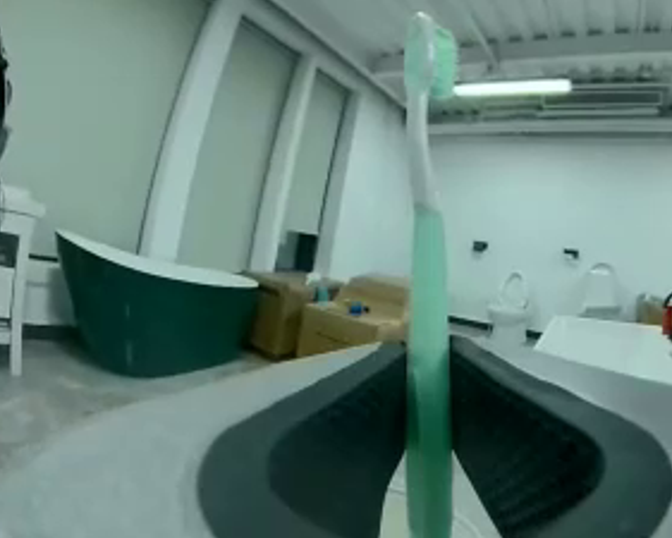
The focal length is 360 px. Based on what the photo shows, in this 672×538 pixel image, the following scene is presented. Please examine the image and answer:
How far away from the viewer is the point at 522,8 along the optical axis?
206.4 cm

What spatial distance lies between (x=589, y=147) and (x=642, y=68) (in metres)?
1.195

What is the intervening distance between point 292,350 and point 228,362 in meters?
0.445

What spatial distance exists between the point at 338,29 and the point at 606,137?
3.283 m

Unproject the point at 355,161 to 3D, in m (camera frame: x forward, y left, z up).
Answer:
(3.838, -0.187, 1.159)

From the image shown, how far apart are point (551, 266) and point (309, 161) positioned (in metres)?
2.949

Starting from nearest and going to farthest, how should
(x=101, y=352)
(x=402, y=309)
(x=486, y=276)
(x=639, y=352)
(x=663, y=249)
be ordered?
(x=639, y=352) → (x=101, y=352) → (x=402, y=309) → (x=663, y=249) → (x=486, y=276)

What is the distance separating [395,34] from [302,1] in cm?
96.7

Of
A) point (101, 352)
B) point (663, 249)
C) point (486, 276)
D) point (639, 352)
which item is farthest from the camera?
point (486, 276)

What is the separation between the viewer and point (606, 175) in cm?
327.6

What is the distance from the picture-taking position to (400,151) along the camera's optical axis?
4496 millimetres

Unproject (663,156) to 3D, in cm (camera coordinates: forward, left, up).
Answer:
(284.2, -358.1, 103.6)

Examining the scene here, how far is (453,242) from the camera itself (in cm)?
446.5

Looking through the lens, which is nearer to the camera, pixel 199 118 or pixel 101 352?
pixel 101 352

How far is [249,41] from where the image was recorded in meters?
2.709

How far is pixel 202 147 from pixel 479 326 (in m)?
3.562

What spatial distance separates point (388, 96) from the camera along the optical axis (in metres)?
4.098

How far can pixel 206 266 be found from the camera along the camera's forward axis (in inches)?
115.65

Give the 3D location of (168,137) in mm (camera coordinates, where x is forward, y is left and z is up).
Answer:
(2435, 1226, 868)

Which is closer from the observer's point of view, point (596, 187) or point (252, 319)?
point (252, 319)

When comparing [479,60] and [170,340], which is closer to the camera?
[170,340]

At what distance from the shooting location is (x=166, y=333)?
1.983 metres

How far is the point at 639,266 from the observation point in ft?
10.262
